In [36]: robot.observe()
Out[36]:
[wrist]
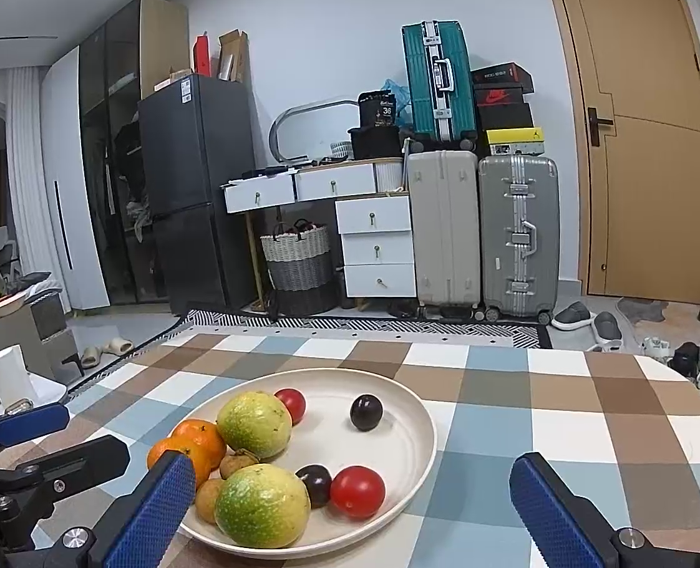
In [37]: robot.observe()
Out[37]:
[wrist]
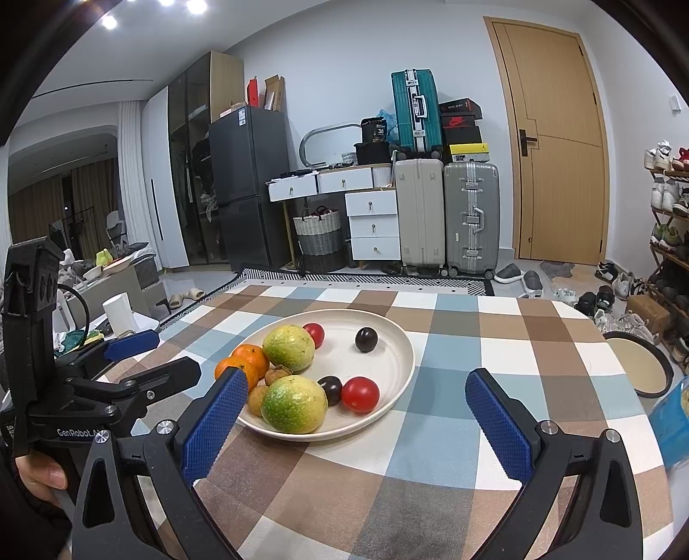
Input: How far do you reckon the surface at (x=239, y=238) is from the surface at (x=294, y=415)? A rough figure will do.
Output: My estimate is 7 ft.
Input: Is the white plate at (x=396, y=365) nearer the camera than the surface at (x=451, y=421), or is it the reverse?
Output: Going with the surface at (x=451, y=421).
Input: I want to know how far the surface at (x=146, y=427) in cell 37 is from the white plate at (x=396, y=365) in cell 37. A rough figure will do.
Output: About 1 ft.
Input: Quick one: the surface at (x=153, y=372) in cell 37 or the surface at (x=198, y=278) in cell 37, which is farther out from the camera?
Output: My answer is the surface at (x=198, y=278) in cell 37.
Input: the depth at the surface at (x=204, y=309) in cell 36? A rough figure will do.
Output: I'd say 7 ft.
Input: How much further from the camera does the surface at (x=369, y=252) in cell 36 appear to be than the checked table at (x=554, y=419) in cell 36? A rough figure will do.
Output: Just about 5 ft.
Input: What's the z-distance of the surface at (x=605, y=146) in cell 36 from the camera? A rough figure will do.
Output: 5 ft or so.
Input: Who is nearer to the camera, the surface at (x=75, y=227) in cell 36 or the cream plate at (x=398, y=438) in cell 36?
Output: The cream plate at (x=398, y=438) in cell 36 is closest.
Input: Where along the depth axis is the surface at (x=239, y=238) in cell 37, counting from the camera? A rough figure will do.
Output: It's about 7 ft away.
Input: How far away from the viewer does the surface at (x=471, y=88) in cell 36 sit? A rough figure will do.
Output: Its depth is about 5 ft.
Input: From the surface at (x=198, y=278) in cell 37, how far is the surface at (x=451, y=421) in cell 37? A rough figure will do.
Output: Straight line: 9 ft.
